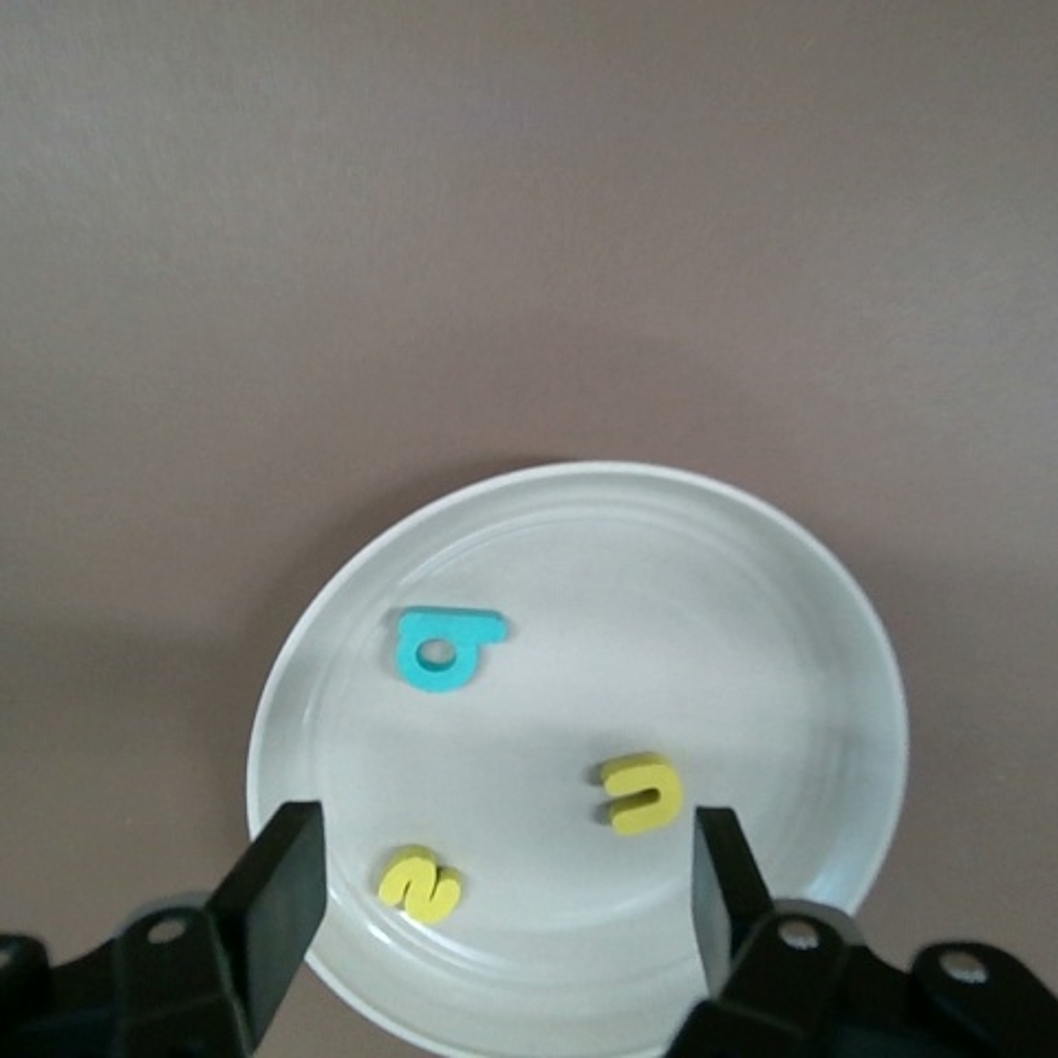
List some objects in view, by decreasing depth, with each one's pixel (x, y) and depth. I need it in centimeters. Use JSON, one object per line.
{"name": "white plate", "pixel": [481, 904], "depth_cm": 28.1}
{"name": "yellow foam letter", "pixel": [646, 790], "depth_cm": 28.0}
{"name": "yellow foam letter", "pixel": [413, 880], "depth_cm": 26.9}
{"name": "blue foam letter", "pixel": [461, 633], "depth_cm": 25.5}

